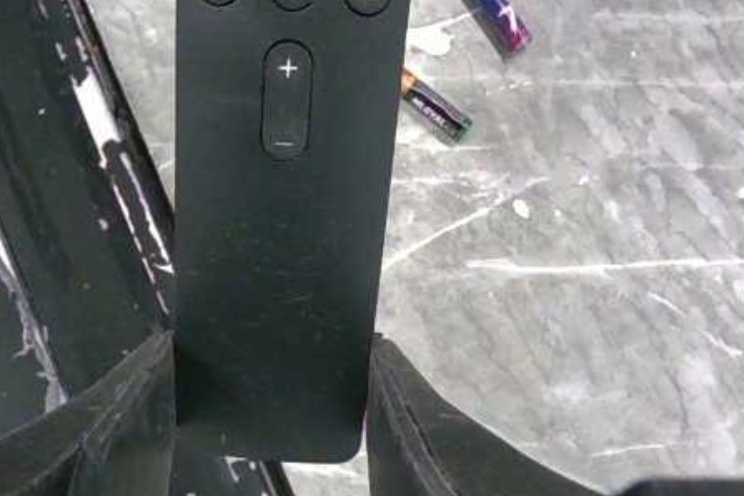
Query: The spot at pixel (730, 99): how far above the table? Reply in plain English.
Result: Its height is 0.000m.
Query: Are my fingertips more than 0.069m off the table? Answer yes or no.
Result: yes
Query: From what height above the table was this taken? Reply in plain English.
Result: It's 0.299m up.
